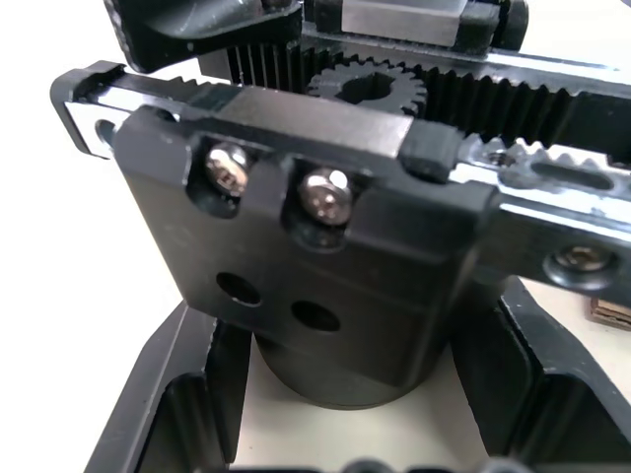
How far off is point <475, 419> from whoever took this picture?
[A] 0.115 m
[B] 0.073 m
[B] 0.073 m
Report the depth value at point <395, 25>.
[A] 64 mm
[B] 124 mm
[A] 64 mm
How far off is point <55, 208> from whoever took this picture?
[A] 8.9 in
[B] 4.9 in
[B] 4.9 in
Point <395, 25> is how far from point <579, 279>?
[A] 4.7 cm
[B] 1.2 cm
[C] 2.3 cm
[A] 4.7 cm
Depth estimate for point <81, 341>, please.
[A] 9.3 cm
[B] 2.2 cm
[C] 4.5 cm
[A] 9.3 cm
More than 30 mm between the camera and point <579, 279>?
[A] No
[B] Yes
[B] Yes
